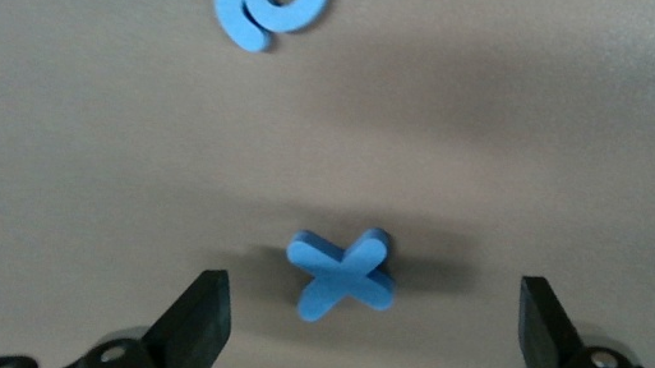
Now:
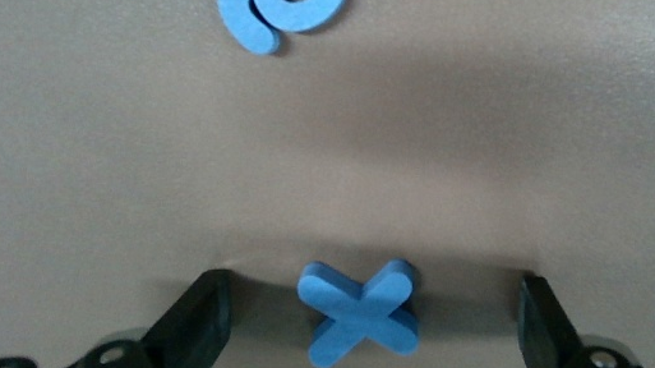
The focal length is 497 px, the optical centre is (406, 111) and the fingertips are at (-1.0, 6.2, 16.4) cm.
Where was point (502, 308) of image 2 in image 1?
[467, 270]
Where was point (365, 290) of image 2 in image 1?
[346, 254]
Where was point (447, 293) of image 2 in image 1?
[420, 256]
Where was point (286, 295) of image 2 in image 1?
[278, 256]
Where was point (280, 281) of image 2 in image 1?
[273, 244]
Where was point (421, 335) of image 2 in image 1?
[396, 293]
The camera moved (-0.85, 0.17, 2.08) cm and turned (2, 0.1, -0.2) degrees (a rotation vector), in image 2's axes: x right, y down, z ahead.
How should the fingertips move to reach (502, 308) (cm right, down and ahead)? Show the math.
In image 1: (467, 270)
Lens distortion: small
With the camera's turn undone = (467, 270) rotated by (-2, -0.1, 0.2) degrees = (466, 290)
Parallax in x = 466 - 502 = -36 px
Pixels from centre = 466 - 406 = 60 px
Depth = (focal length * move right - pixels from centre * move ahead) / parallax = (497 * (-0.85) - 60 * 2.08) / (-36) = (-422.45 - 124.8) / (-36) = -547.25 / (-36) = 15.2 cm
Right of the camera = (x - centre x) * depth / focal length = (502 - 406) * 15.2 / 497 = 2.9 cm
Down from the camera = (y - centre y) * depth / focal length = (308 - 111) * 15.2 / 497 = 6.0 cm
From the fingertips = (right, down, depth) - fingertips = (2.9, 6.0, 15.2) - (-1.0, 6.2, 16.4) = (3.9, -0.2, -1.2) cm
Between the fingers? maybe
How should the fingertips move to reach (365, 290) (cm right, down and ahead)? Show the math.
In image 1: (346, 254)
Lens distortion: small
With the camera's turn undone = (346, 254) rotated by (-2, -0.1, 0.2) degrees = (344, 273)
Parallax in x = 344 - 365 = -21 px
Pixels from centre = 344 - 406 = -62 px
Depth = (focal length * move right - pixels from centre * move ahead) / parallax = (497 * (-0.85) - (-62) * 2.08) / (-21) = (-422.45 - (-128.96)) / (-21) = -293.49 / (-21) = 14.0 cm
Right of the camera = (x - centre x) * depth / focal length = (365 - 406) * 14.0 / 497 = -1.2 cm
Down from the camera = (y - centre y) * depth / focal length = (290 - 111) * 14.0 / 497 = 5.0 cm
From the fingertips = (right, down, depth) - fingertips = (-1.2, 5.0, 14.0) - (-1.0, 6.2, 16.4) = (-0.2, -1.2, -2.4) cm
Between the fingers? maybe
